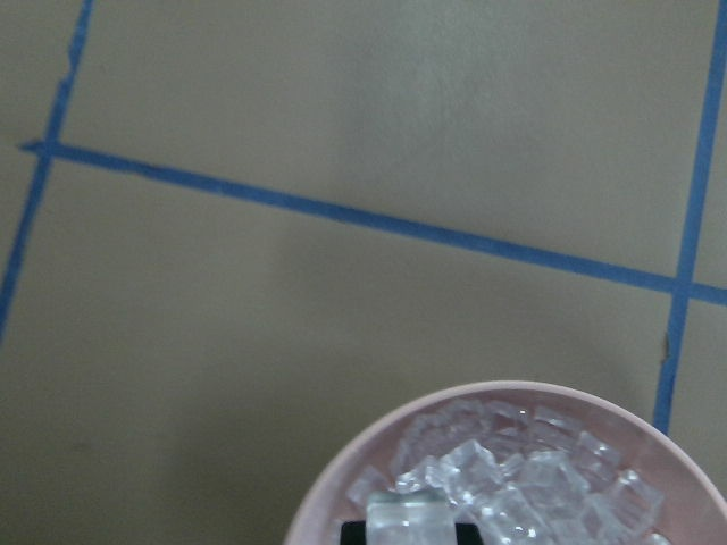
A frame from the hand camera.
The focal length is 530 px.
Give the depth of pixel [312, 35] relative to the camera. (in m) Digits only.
0.340
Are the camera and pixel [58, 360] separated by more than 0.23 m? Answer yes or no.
Yes
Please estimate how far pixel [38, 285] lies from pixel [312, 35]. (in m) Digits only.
0.235
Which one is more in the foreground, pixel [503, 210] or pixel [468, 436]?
pixel [468, 436]
